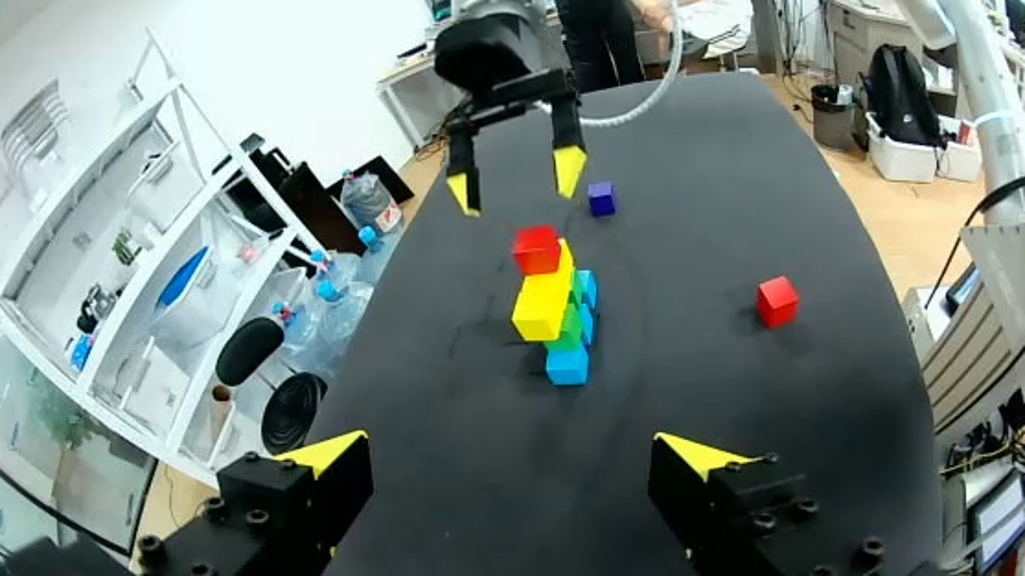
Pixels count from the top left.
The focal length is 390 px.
Q: With the gripper opened to 8 cm, will the red cube at [536, 247] fit between the fingers?
(A) Yes
(B) No
A: (A)
